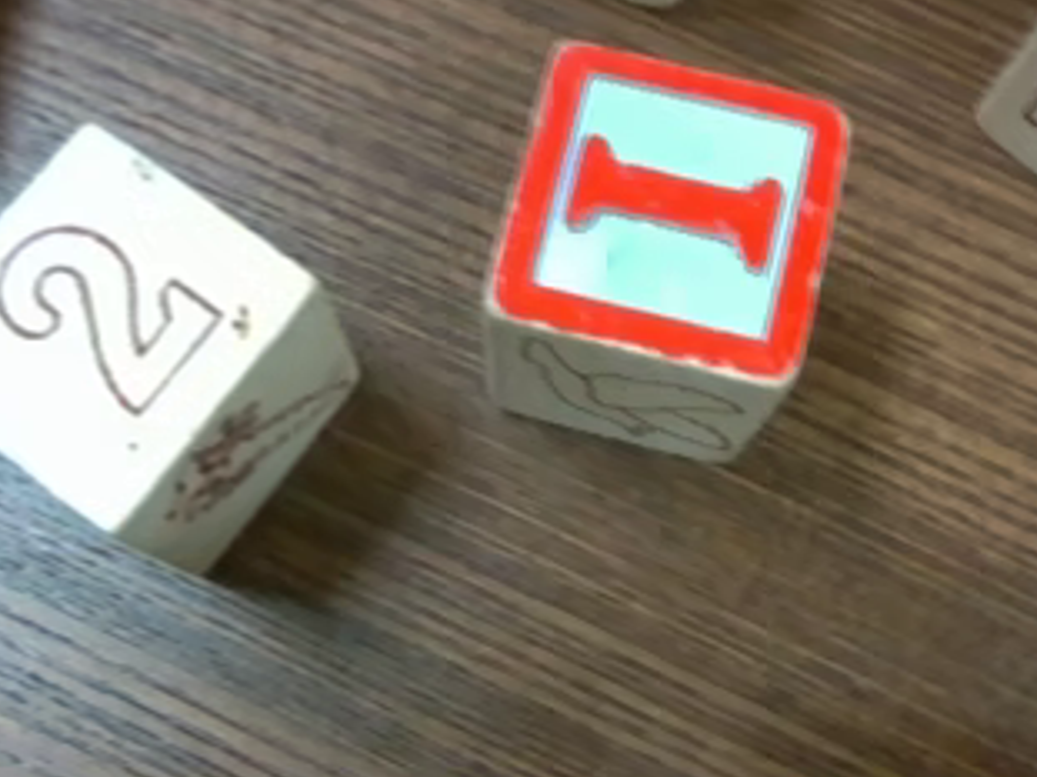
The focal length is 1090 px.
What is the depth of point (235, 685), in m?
0.12
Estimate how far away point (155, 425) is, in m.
0.10
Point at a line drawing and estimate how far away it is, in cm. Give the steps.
Pixel: (68, 258)
Endpoints: (15, 247), (181, 365)
Size in the image = sqrt((181 - 15)**2 + (365 - 247)**2) = 204 px
Real size ~ 2.0 cm
Depth = focal length * real size / size in the image = 1090 * 2.0 / 204 = 10.7 cm
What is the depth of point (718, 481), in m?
0.13
